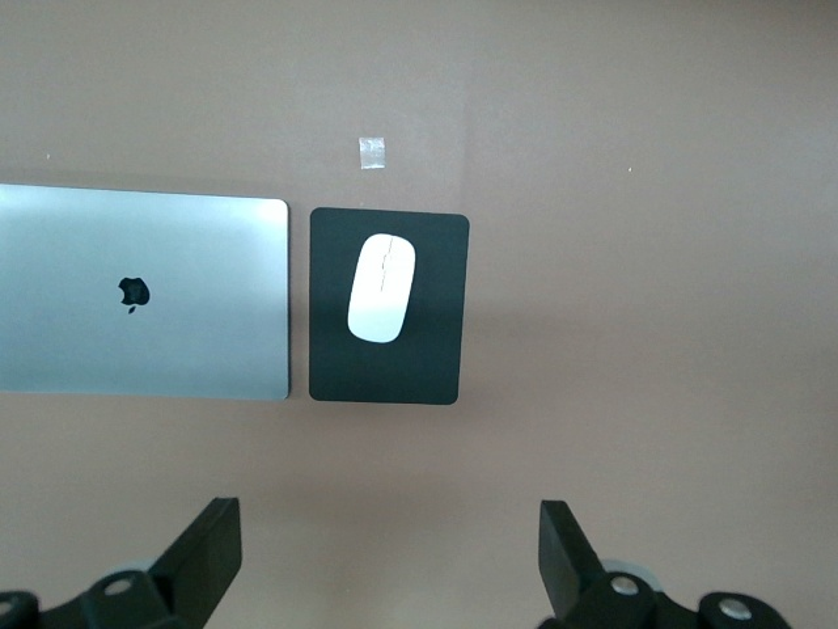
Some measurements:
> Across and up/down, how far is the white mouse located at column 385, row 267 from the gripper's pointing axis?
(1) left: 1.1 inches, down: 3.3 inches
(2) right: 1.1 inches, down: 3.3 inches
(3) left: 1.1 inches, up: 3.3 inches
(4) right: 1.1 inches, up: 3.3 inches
3
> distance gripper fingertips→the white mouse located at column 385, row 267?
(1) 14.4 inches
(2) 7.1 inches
1
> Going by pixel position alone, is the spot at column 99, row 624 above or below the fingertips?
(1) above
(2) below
2
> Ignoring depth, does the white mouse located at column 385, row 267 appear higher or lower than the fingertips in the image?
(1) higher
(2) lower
1
